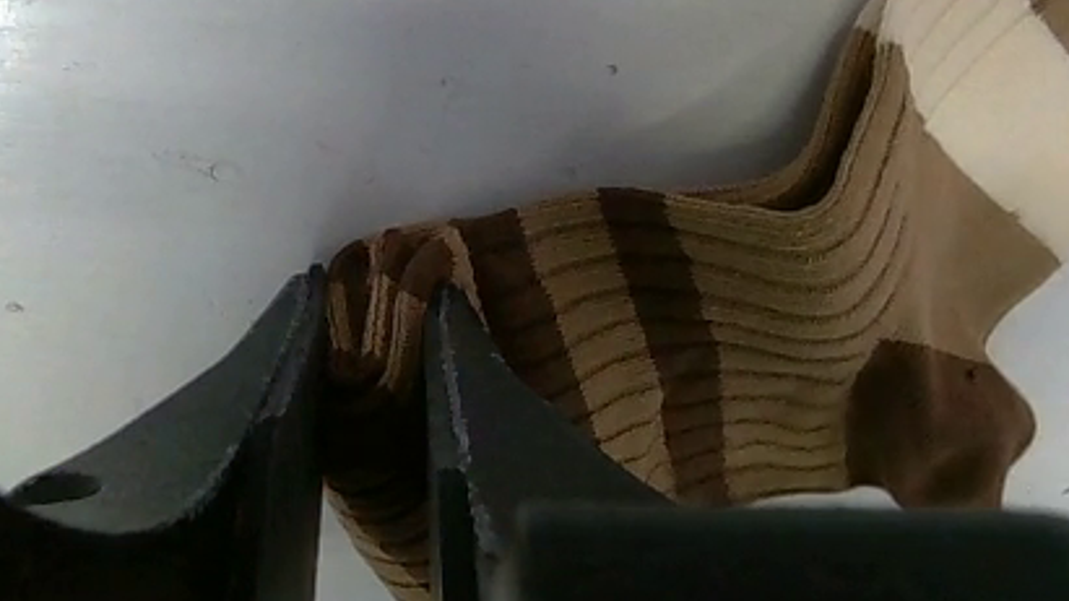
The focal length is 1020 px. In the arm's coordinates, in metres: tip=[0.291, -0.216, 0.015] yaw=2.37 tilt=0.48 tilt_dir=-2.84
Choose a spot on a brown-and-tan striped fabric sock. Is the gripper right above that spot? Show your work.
Brown-and-tan striped fabric sock: at (776, 336)
Where the gripper would land: (382, 301)
Offset right in the image ≈ 0.065 m
Offset up in the image ≈ -0.014 m
Image right, in the arm's axes = (cos(yaw), sin(yaw)) = (cos(2.37), sin(2.37)) = (-0.717, 0.697)
Image up, in the arm's axes = (-sin(yaw), cos(yaw)) = (-0.697, -0.717)
Move = offset right × image right + offset up × image up = 0.065 × (-0.717, 0.697) + (-0.014) × (-0.697, -0.717) = (-0.037, 0.055) m
New position = tip + move = (0.291, -0.216) + (-0.037, 0.055) = (0.254, -0.161) m
Distance to move = √((-0.037)² + 0.055²) = 0.066 m
Lined up (within 0.02 m)? 0.066 ≥ 0.02, so no
